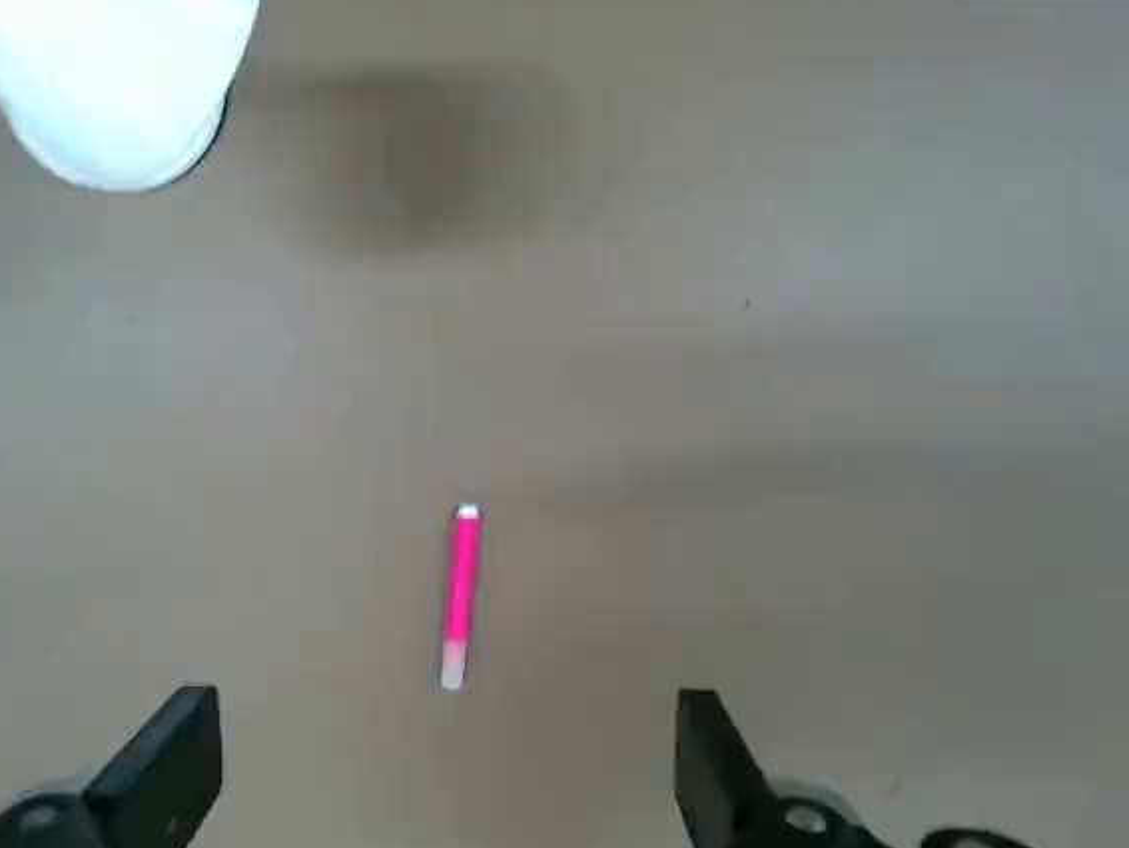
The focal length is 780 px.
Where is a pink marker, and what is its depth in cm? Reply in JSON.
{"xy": [465, 537], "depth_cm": 53.9}
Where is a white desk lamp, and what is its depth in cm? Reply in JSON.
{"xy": [106, 60], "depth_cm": 23.2}
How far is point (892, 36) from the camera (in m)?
0.524
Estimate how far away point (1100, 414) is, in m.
0.568
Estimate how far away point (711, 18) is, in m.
0.515
